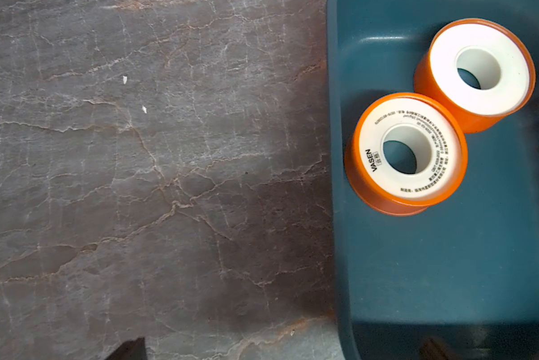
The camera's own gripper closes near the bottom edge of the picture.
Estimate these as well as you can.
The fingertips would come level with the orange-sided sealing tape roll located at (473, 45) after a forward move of 6.4 in.
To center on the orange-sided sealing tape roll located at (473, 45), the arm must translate right.
